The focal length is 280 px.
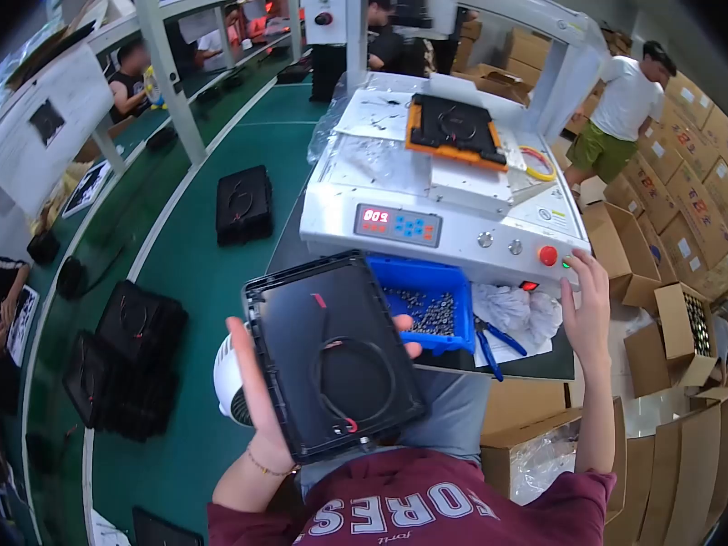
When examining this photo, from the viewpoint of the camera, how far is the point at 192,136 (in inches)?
24.24

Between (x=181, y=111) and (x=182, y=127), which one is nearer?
(x=181, y=111)

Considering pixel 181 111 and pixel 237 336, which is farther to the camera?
pixel 181 111

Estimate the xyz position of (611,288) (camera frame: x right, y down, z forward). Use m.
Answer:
(1.520, 0.063, 1.203)

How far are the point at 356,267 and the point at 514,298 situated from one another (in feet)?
0.94

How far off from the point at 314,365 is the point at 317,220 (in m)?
0.23

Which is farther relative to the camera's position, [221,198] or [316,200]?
[221,198]

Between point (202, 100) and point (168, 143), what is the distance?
0.43 meters

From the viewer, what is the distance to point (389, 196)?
1.210 feet

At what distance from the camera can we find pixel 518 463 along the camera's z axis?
1.783 feet

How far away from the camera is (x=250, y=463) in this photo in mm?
216

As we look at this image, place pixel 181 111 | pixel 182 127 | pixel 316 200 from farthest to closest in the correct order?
1. pixel 182 127
2. pixel 181 111
3. pixel 316 200

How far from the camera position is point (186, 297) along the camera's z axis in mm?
464

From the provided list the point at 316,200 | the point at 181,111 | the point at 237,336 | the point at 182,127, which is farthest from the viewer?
the point at 182,127

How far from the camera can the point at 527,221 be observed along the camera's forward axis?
36.3 cm

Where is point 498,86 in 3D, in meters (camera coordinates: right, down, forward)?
(1.149, -1.620, 1.798)

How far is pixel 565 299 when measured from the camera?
30.5cm

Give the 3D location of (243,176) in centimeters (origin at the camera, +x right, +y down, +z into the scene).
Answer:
(-28.0, -22.9, 58.3)

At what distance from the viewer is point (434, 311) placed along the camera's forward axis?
44.4 cm

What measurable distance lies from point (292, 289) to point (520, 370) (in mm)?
418

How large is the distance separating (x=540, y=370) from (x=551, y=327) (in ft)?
0.28

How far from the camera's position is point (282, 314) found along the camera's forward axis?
22.3cm

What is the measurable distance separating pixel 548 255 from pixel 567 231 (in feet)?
0.27
